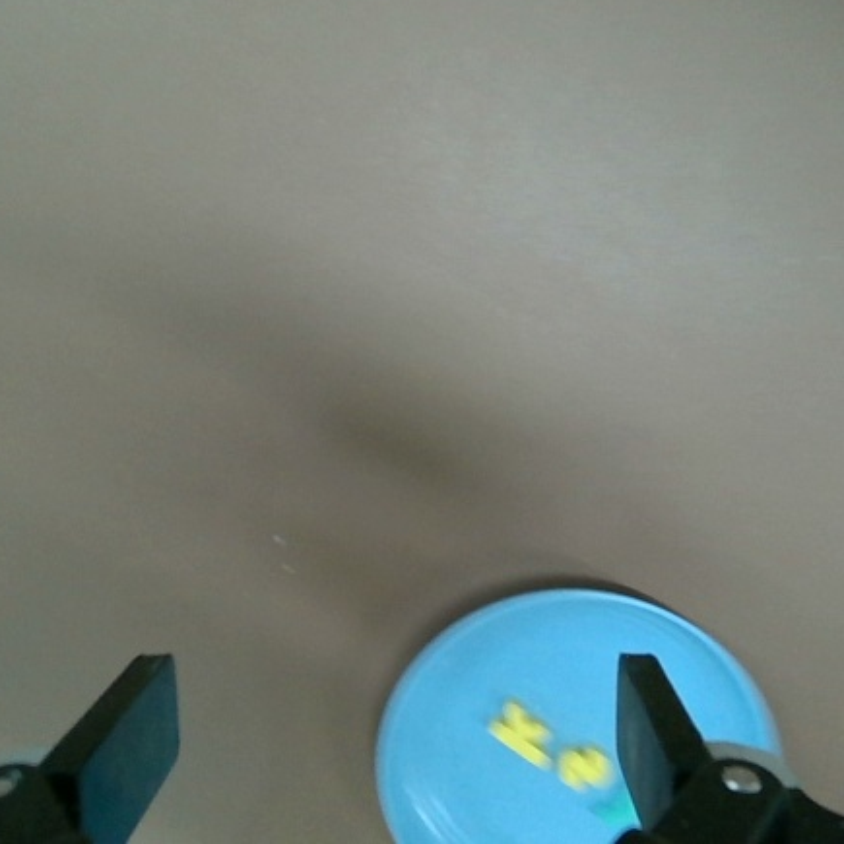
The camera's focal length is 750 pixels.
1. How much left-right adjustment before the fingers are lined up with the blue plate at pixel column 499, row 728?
4 cm right
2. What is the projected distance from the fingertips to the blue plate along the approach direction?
roughly 22 cm
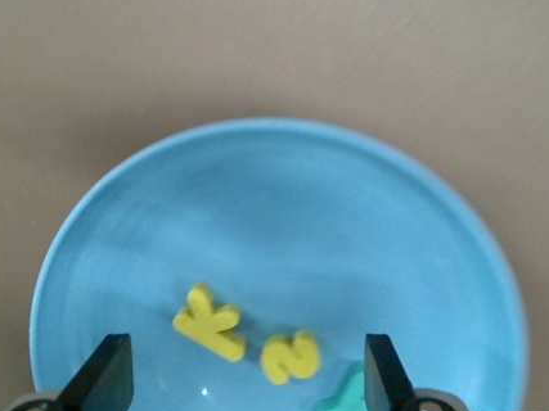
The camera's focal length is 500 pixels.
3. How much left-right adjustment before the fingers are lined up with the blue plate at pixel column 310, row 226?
2 cm right
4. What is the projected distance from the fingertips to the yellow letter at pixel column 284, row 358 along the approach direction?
roughly 5 cm
